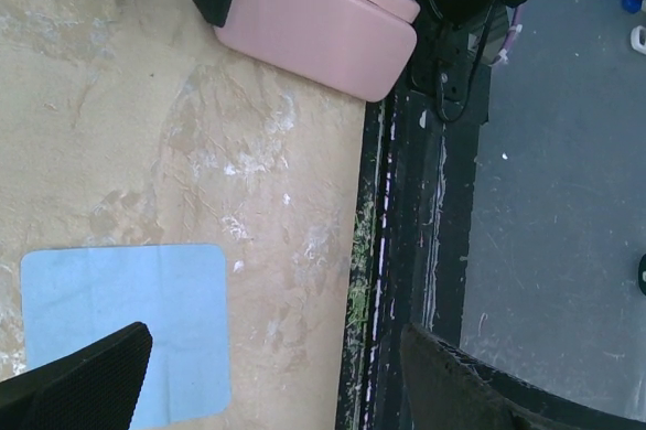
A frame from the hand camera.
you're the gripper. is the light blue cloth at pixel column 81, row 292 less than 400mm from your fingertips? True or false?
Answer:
true
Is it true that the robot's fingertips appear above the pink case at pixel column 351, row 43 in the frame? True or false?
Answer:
False.
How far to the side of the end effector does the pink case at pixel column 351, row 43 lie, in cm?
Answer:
About 5.2cm right, I think.
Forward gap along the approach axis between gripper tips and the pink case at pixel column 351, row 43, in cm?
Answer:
Close to 27.9cm.
